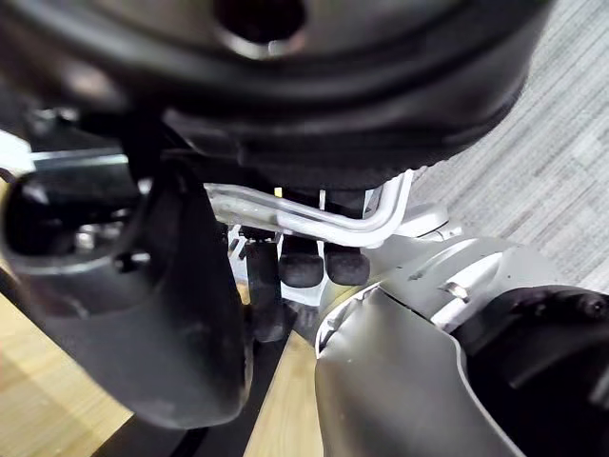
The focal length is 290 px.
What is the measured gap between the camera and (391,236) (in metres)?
0.225

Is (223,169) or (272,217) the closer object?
(223,169)

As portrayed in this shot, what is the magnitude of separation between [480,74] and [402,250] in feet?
0.556

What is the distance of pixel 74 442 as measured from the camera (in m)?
0.170

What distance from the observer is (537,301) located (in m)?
0.136

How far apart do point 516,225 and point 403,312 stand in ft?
2.063

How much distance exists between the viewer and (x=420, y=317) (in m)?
0.153

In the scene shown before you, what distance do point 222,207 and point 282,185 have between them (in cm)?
2.6

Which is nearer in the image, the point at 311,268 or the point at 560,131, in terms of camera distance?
the point at 311,268

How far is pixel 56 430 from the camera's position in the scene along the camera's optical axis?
0.167 metres

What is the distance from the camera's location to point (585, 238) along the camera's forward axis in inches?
24.36

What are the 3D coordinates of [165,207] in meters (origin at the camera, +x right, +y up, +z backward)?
(-0.024, 0.004, -0.048)

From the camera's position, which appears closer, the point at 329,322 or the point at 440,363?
the point at 440,363

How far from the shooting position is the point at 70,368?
19.4 cm

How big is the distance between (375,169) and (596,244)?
0.823 meters

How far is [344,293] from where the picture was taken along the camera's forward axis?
0.625 feet

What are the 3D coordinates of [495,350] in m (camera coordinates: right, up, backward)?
(0.083, -0.053, -0.129)
